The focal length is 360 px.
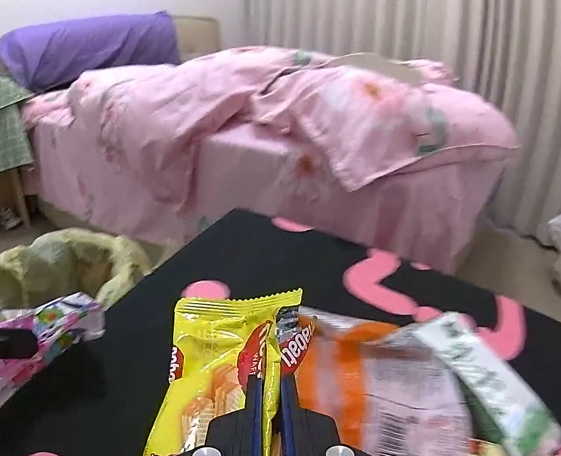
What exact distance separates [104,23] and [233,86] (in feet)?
5.796

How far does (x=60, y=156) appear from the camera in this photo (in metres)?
1.132

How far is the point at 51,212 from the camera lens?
143.8cm

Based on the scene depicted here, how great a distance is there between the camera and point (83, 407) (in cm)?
18.9

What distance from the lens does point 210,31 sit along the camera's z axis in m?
2.358

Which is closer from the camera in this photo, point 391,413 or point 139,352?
point 391,413

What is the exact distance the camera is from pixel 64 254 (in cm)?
40.6

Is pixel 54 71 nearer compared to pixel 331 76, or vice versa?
pixel 331 76

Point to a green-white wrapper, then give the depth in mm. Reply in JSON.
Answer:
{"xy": [493, 383], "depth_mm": 213}

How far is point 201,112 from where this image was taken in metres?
0.611

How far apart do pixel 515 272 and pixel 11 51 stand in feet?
9.078

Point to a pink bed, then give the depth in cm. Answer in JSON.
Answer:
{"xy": [267, 140], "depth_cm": 56.4}

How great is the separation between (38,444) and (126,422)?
0.210ft

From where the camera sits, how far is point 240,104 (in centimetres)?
62.1

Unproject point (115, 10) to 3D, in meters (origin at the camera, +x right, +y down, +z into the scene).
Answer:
(-1.004, -1.461, 1.817)

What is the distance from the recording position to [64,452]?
0.511 feet

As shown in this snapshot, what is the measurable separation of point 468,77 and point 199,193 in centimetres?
184.9

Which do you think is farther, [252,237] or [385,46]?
[385,46]

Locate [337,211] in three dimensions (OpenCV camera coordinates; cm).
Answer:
(7.9, -2.4, 49.5)

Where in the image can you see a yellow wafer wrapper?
(215, 366)
